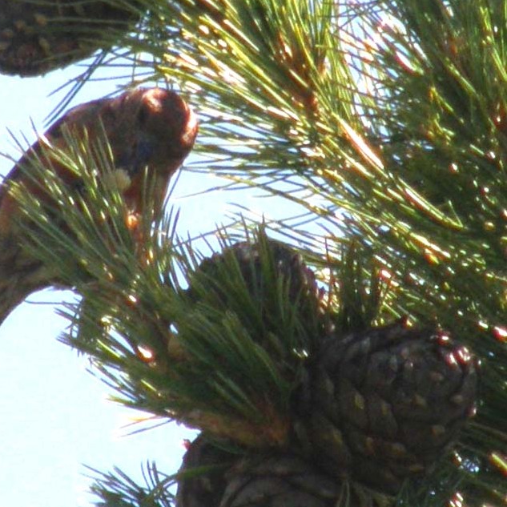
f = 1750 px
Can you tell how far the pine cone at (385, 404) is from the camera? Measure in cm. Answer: 60.4 cm
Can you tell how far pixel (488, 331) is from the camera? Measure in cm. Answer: 64.1 cm
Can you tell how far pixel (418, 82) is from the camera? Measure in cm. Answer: 60.9 cm
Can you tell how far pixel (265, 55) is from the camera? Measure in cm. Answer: 66.5 cm
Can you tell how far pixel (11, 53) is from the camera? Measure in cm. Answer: 75.2 cm
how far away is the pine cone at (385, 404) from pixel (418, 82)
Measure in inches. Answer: 4.4 in
